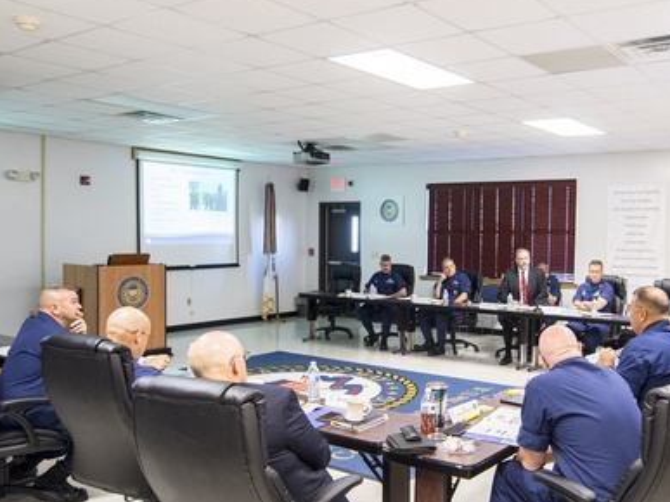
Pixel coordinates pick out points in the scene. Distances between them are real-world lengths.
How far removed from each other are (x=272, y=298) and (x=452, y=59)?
7834 millimetres

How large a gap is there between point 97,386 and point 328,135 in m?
5.89

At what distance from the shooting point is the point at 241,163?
1165 cm

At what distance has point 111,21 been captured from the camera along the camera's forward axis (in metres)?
4.26

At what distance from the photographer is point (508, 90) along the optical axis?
215 inches

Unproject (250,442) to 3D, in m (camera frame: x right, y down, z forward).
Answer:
(-0.24, 0.59, 2.12)

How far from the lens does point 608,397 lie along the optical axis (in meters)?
2.43

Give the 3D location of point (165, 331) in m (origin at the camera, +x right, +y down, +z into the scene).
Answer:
(-2.27, 1.15, 10.08)

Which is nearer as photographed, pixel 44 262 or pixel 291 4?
pixel 291 4

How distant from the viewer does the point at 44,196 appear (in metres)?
9.60

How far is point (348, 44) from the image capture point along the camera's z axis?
440cm

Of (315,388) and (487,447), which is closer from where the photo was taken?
(487,447)

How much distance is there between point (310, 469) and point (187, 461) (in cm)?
48

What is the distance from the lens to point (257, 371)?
7.45 metres

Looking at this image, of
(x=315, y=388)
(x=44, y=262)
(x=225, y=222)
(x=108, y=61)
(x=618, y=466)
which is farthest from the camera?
(x=225, y=222)

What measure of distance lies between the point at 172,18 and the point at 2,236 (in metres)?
6.08

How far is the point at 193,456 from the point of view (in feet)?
7.41

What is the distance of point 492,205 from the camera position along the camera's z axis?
10.5m

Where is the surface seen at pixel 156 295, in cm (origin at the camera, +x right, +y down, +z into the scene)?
(-231, 61, 977)

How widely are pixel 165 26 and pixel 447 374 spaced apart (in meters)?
4.74

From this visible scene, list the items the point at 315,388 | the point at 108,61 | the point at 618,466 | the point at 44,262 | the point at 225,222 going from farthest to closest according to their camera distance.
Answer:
the point at 225,222 > the point at 44,262 > the point at 108,61 > the point at 315,388 > the point at 618,466

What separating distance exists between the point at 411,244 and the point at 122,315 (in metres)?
8.08

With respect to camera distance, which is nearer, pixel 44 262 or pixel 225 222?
pixel 44 262
